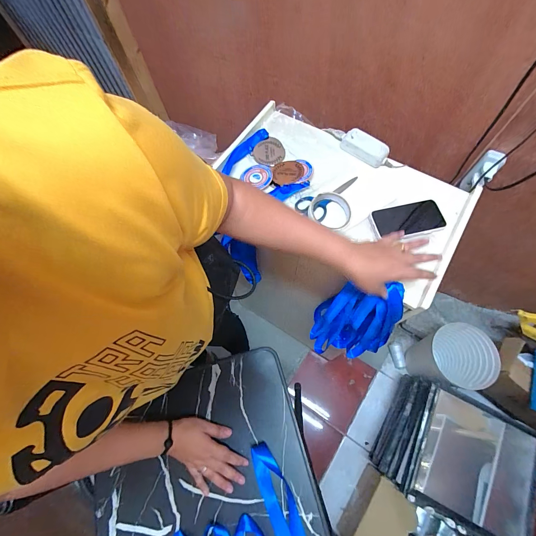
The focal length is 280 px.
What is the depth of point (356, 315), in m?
0.630
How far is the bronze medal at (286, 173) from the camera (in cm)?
62.3
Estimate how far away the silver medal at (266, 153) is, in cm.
66.1
